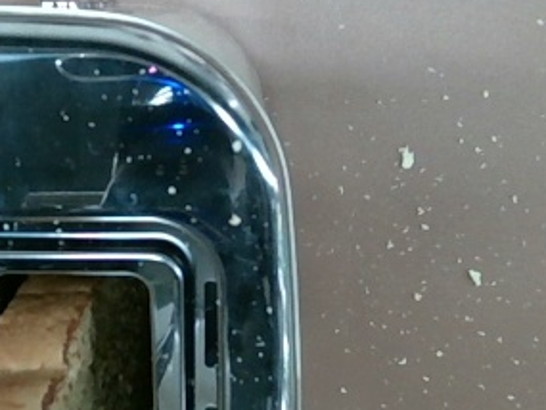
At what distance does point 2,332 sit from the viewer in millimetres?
155

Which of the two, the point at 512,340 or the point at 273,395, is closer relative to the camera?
the point at 273,395

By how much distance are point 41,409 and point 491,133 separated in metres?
0.259

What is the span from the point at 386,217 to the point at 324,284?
43mm

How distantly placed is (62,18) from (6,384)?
7.6 cm

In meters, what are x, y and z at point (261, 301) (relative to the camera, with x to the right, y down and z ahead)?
(-0.003, 0.021, 0.163)

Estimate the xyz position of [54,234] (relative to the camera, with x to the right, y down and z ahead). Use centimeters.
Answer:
(-4.7, 0.6, 15.4)

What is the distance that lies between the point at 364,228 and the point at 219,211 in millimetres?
205

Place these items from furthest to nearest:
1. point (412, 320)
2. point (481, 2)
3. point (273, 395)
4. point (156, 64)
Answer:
point (412, 320), point (481, 2), point (273, 395), point (156, 64)

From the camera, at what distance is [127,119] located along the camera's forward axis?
5.86 inches

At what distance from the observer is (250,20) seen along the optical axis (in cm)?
32.4

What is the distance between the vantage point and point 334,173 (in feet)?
1.133

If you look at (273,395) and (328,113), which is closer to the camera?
(273,395)

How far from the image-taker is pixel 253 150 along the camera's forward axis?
15.4cm

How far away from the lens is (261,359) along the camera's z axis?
0.167m

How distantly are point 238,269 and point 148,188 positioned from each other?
0.026 m

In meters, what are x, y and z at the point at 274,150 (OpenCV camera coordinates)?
(0.000, -0.012, 0.161)

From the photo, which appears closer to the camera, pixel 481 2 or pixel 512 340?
pixel 481 2

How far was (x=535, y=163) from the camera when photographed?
35.1 cm

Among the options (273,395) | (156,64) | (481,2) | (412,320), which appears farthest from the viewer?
(412,320)

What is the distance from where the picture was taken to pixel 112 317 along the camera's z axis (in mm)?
181

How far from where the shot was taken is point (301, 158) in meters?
0.342
